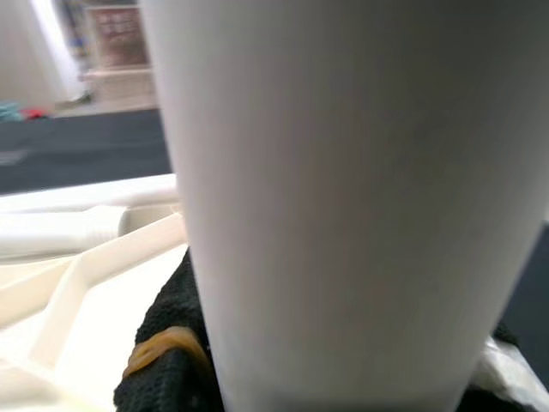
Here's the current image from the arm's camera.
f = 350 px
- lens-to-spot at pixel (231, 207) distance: 51 millimeters
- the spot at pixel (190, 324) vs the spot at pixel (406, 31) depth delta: 31 millimeters
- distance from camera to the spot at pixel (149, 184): 323 millimeters
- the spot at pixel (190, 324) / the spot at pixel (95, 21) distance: 1107 millimeters
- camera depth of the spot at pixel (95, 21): 933 millimeters
